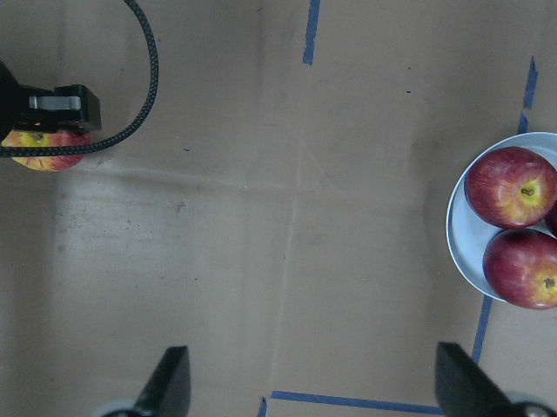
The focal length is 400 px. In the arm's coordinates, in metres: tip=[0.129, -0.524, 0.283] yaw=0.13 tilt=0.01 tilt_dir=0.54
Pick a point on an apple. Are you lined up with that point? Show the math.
Apple: at (18, 138)
Where the gripper would land: (290, 238)
Error right in the picture ≈ -0.243 m
Error up in the picture ≈ 0.108 m
Picture right, in the arm's axes = (cos(yaw), sin(yaw)) = (cos(0.13), sin(0.13)) = (0.992, 0.130)
Picture up, in the arm's axes = (-sin(yaw), cos(yaw)) = (-0.130, 0.992)
Move = error right × picture right + error up × picture up = -0.243 × (0.992, 0.130) + 0.108 × (-0.130, 0.992) = (-0.255, 0.076) m
New position = tip + move = (0.129, -0.524) + (-0.255, 0.076) = (-0.126, -0.448) m
Distance to move = √((-0.255)² + 0.076²) = 0.266 m
Lined up (within 0.02 m)? 0.266 ≥ 0.02, so no
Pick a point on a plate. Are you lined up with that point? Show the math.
Plate: at (468, 234)
Where the gripper would land: (290, 238)
Error right in the picture ≈ 0.195 m
Error up in the picture ≈ 0.001 m
Picture right, in the arm's axes = (cos(yaw), sin(yaw)) = (cos(0.13), sin(0.13)) = (0.992, 0.130)
Picture up, in the arm's axes = (-sin(yaw), cos(yaw)) = (-0.130, 0.992)
Move = error right × picture right + error up × picture up = 0.195 × (0.992, 0.130) + 0.001 × (-0.130, 0.992) = (0.193, 0.026) m
New position = tip + move = (0.129, -0.524) + (0.193, 0.026) = (0.322, -0.498) m
Distance to move = √(0.193² + 0.026²) = 0.195 m
Lined up (within 0.02 m)? 0.195 ≥ 0.02, so no
